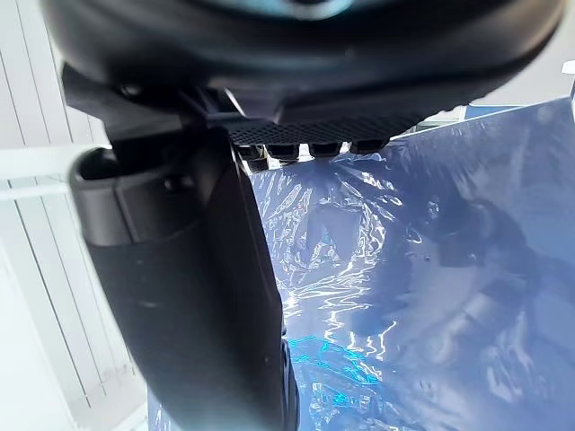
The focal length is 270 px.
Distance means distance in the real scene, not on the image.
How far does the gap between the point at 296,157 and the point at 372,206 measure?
0.173 ft

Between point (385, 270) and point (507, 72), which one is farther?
point (385, 270)

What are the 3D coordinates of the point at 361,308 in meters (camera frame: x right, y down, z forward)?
(0.037, 0.049, 0.148)

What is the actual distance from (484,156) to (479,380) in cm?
11.3

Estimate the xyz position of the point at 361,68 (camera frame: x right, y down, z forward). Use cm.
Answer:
(1.1, -2.5, 4.6)

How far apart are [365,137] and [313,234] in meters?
0.083

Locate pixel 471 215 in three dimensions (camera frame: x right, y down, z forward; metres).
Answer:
(0.088, -0.002, 0.134)

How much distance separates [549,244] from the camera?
0.403 feet

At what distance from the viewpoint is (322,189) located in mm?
149

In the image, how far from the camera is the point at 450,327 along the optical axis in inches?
5.50

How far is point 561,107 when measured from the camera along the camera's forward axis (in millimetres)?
116

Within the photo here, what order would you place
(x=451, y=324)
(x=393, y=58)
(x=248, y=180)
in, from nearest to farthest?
(x=393, y=58) < (x=248, y=180) < (x=451, y=324)

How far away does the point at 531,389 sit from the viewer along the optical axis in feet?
0.429

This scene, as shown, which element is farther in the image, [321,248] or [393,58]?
[321,248]

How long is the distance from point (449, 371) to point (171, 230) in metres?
0.160

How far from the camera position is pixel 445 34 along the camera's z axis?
0.043m

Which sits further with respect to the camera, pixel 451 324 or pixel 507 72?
pixel 451 324

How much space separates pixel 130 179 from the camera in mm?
46

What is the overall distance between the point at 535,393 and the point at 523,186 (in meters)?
0.103

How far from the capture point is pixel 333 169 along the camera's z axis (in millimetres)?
146

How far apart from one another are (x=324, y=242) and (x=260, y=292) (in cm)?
8.9

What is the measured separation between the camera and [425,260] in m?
0.143

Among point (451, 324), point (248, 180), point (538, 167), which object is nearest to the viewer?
point (248, 180)
